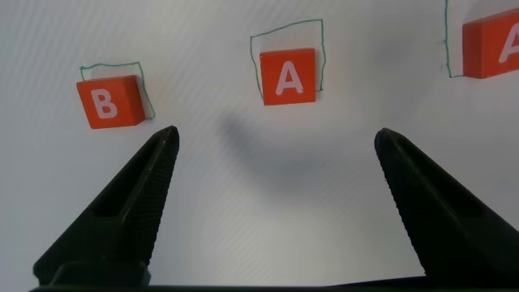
(1) How wide must the gripper open to fit around the block located at (289, 64) (inches)?
Solution: 1 in
